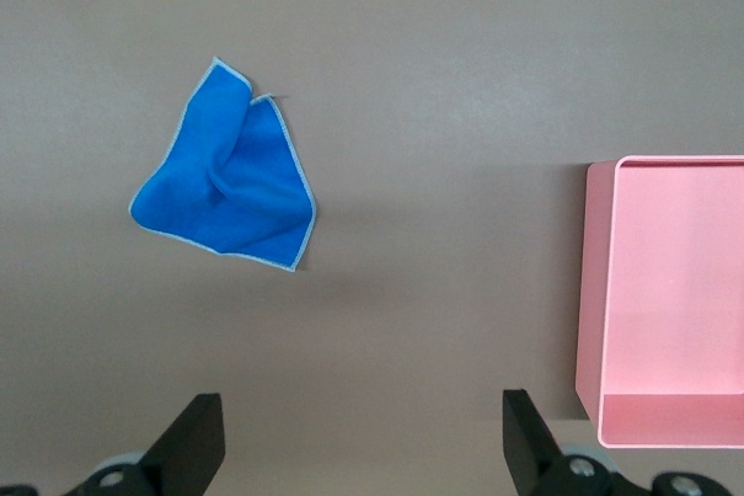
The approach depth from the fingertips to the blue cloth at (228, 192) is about 15.9 in.
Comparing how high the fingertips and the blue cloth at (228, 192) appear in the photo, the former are lower.
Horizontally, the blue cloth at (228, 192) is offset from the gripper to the left.
